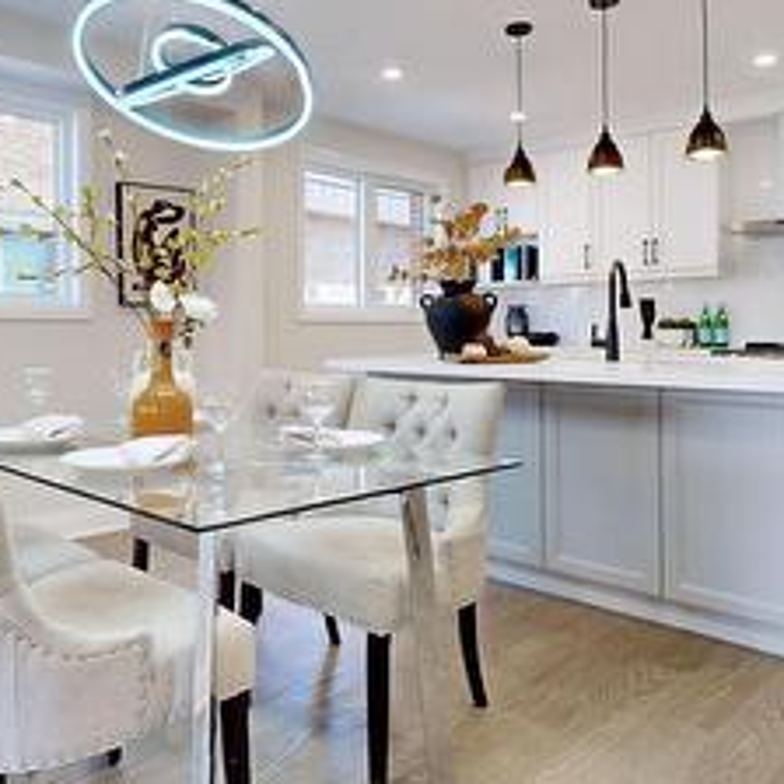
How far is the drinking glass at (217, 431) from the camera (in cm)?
232.4
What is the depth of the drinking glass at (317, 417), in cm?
236.7
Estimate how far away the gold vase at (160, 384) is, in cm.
221.3
